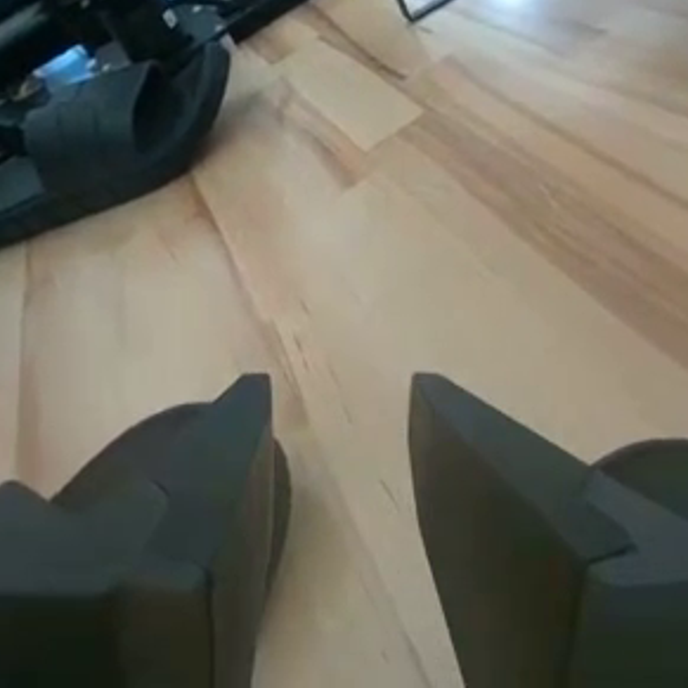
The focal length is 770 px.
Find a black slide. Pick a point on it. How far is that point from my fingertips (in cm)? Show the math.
Where the fingertips would meet: at (352, 396), depth ~ 10.9 cm
Black slide: at (119, 135), depth ~ 51.4 cm
Forward = object depth - fingertip depth = 51.4 - 10.9 = 40.5 cm
Right of the fingertips ~ -11.7 cm
Down from the fingertips ~ -10.6 cm
Distance = sqrt(forward**2 + right**2 + down**2) = sqrt(40.5**2 + (-11.7)**2 + (-10.6)**2) = 43.5 cm
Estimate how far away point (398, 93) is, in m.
0.465
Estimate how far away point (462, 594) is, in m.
0.084
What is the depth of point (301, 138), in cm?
48.7
